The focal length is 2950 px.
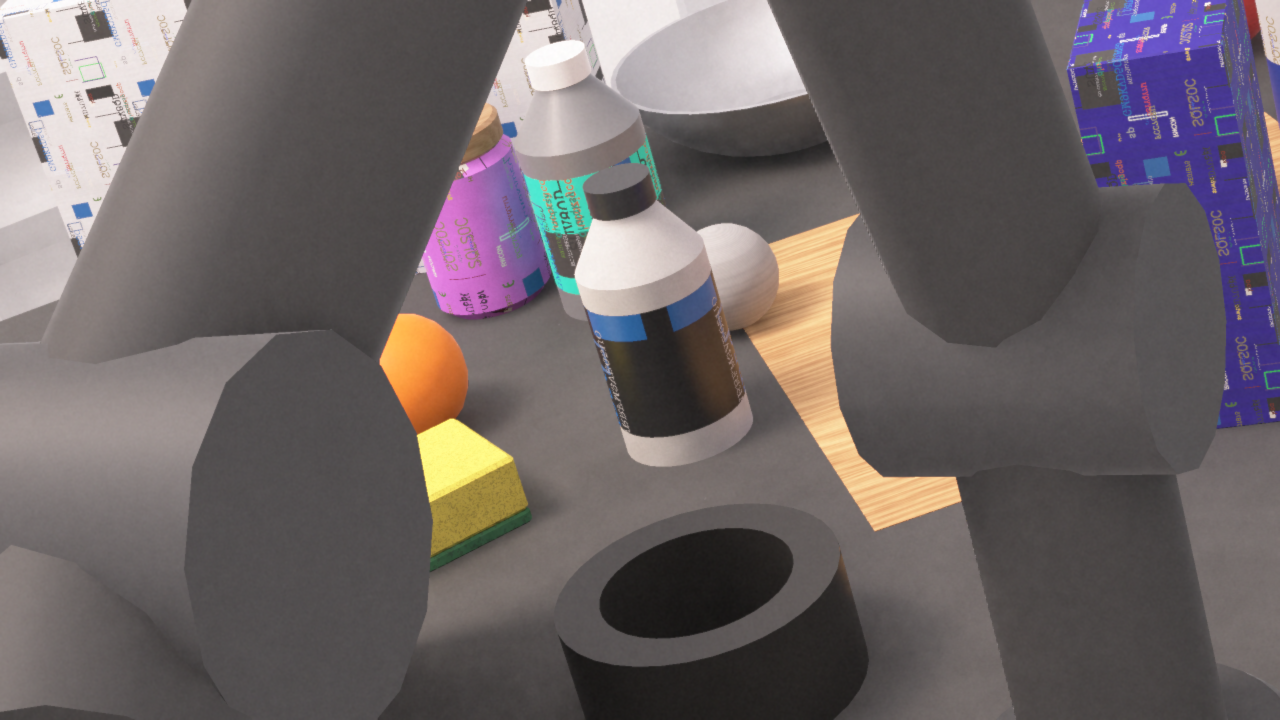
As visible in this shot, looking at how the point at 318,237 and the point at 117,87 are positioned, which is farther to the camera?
the point at 117,87

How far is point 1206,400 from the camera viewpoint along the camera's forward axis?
2.946ft

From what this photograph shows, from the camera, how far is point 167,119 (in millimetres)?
620

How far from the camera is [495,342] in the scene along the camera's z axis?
1476 millimetres

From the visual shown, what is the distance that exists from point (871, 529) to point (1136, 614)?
0.308 metres

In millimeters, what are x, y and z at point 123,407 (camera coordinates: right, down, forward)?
(-102, 9, 582)

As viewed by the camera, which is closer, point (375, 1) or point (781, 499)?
point (375, 1)

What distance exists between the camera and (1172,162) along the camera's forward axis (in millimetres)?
1156

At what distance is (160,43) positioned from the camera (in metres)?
1.539

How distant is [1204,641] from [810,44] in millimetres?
258

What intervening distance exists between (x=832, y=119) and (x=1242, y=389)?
16.87 inches

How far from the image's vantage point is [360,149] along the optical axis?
61.5 centimetres

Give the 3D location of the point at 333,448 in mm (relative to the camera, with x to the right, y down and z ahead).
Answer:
(-63, 18, 605)

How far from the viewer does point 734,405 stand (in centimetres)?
130.7

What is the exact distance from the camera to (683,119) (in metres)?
1.552

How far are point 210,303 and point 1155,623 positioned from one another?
409 mm
